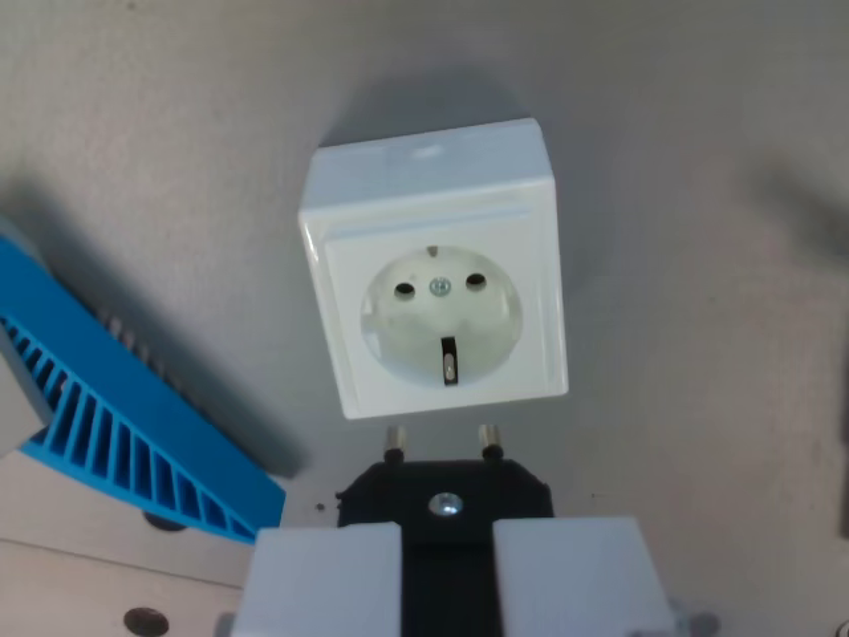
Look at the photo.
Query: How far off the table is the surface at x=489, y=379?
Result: 0.050 m
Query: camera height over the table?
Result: 0.224 m
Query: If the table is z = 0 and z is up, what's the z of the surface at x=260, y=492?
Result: 0.017 m
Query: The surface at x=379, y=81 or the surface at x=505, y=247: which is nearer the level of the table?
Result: the surface at x=379, y=81
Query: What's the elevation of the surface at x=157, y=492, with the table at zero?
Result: 0.033 m
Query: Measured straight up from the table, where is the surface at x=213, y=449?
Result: 0.016 m
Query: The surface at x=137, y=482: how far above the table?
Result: 0.032 m
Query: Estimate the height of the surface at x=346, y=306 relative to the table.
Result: 0.051 m
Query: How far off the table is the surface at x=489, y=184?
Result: 0.044 m
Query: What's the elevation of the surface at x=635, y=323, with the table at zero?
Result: 0.000 m
